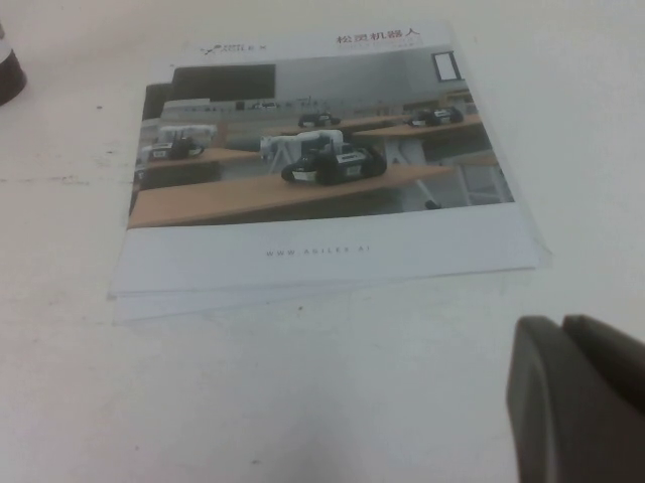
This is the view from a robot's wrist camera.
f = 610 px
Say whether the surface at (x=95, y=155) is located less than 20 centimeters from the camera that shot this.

no

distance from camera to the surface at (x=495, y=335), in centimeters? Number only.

27.1

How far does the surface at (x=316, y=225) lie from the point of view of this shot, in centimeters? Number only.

33.5

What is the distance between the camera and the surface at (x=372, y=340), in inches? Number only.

10.8

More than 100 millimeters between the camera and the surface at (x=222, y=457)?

yes

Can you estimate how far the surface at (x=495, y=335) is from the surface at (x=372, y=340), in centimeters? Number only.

5.4

